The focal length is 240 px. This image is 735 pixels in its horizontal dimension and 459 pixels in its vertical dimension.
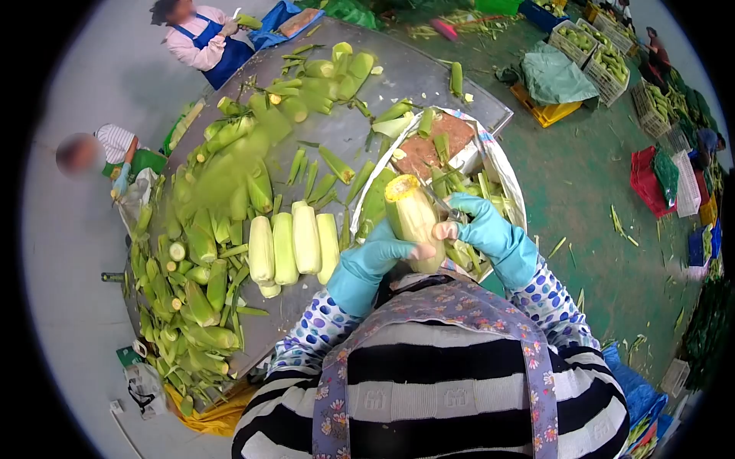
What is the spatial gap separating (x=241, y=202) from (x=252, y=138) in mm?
238

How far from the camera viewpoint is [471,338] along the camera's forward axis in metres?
0.188

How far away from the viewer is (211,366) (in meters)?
0.638

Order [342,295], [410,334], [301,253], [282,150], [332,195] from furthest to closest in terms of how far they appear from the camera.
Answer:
[282,150], [332,195], [301,253], [342,295], [410,334]

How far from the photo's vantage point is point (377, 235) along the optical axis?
0.364 m

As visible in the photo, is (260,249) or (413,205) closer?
(413,205)

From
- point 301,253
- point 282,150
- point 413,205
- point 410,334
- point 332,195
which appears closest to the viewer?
point 410,334

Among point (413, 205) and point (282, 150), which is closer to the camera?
point (413, 205)

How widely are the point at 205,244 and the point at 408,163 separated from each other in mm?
693

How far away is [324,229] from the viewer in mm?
594

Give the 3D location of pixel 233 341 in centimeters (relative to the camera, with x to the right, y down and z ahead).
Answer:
(-54.4, 41.8, 67.3)

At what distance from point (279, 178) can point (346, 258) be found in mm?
485

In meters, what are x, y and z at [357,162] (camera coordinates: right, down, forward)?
(-0.068, -0.194, 0.669)

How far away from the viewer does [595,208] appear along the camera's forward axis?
1.338 meters

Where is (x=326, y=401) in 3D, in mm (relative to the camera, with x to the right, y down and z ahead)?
(-47, 149, 159)

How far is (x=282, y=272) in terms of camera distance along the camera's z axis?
54.5 centimetres

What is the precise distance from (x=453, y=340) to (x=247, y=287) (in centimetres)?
74.4

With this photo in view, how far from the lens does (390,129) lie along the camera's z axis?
62.1 centimetres

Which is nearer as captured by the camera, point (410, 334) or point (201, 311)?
point (410, 334)

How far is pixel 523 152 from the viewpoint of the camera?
1.478 meters

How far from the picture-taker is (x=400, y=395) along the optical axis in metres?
0.153

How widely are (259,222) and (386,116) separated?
0.477m

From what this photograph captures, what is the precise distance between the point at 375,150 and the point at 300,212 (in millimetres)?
283
